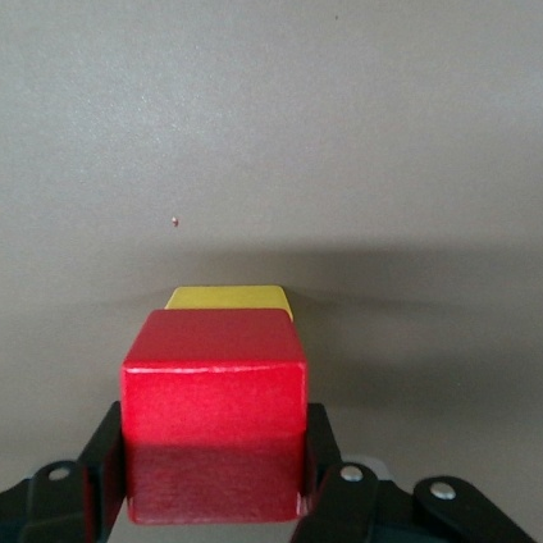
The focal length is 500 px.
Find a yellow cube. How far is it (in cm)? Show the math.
Position in the image: (228, 297)
Edge pixels: (171, 293), (288, 302)
Size in the image = √((288 − 171)² + (302 − 293)²) = 117 px
Physical size ≈ 5.1 cm
Depth = focal length × physical size / size in the image = 500 × 5.1 / 117 = 21.8 cm
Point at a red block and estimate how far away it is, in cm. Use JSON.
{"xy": [213, 409], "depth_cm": 13.0}
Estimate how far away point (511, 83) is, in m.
0.218
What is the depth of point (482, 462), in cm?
23.9
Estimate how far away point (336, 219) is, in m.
0.224
